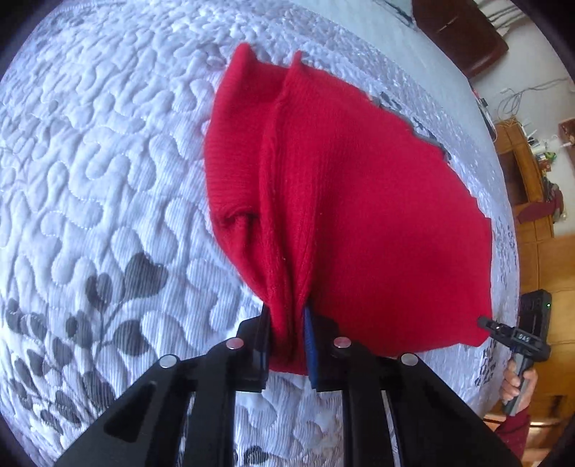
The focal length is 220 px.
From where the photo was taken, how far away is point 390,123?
22.0cm

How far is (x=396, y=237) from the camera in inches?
6.78

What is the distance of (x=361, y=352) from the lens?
0.235 feet

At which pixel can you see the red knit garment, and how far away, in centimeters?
(377, 215), 16.6 centimeters

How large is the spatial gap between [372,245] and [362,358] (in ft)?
0.35

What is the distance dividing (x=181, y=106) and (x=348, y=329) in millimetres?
200

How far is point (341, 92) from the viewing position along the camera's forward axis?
0.637ft

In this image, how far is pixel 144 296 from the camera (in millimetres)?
99

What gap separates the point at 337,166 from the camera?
0.15 m

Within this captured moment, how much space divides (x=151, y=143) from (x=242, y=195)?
0.238 feet

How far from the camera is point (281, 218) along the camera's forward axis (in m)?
0.12

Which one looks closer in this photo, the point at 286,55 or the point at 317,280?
the point at 317,280

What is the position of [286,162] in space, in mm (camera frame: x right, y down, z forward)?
(0, -52, 134)

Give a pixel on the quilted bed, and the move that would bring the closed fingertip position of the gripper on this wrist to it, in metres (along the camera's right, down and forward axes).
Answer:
[108,161], offset (-0.112, -0.087, -0.033)

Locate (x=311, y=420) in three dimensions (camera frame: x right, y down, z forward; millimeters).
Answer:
(18, 130, 126)

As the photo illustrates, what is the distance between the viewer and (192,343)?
106mm

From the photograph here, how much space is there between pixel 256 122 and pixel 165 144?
0.210 feet

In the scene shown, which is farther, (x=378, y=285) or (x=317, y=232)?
(x=378, y=285)

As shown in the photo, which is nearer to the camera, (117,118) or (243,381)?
(243,381)
